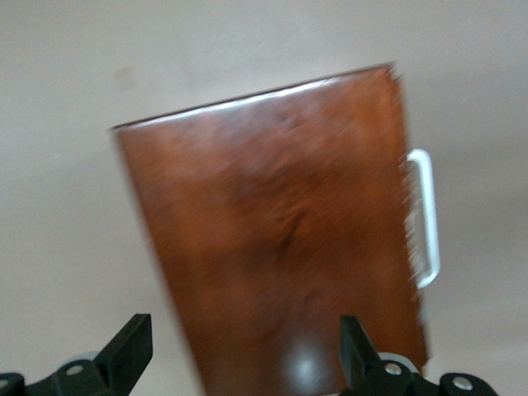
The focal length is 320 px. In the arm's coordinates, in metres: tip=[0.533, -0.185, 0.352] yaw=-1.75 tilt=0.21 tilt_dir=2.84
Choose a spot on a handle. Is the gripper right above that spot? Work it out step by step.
Handle: at (418, 156)
Going straight down, the gripper lands at: (259, 220)
Error right in the picture: about 0.242 m
Error up in the picture: about 0.026 m
Picture right, in the arm's axes = (cos(yaw), sin(yaw)) = (cos(-1.75), sin(-1.75)) = (-0.178, -0.984)
Picture up, in the arm's axes = (-sin(yaw), cos(yaw)) = (0.984, -0.178)
Move = error right * picture right + error up * picture up = 0.242 * (-0.178, -0.984) + 0.026 * (0.984, -0.178) = (-0.017, -0.243) m
Goal = tip + move = (0.533, -0.185) + (-0.017, -0.243) = (0.516, -0.428) m
Length of the move = sqrt((-0.017)^2 + (-0.243)^2) = 0.244 m
Lined up (within 0.02 m)? 0.244 >= 0.02, so no
